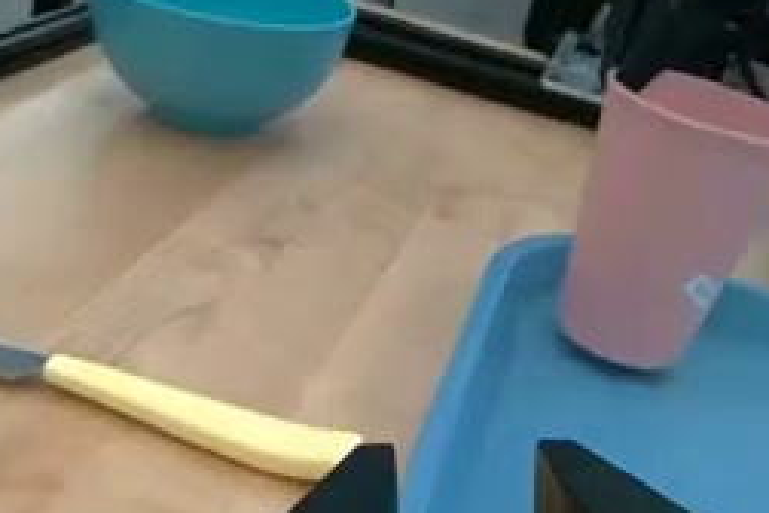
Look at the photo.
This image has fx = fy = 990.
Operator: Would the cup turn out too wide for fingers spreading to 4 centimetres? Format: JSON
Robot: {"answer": true}
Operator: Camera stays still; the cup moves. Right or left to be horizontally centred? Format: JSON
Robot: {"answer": "left"}
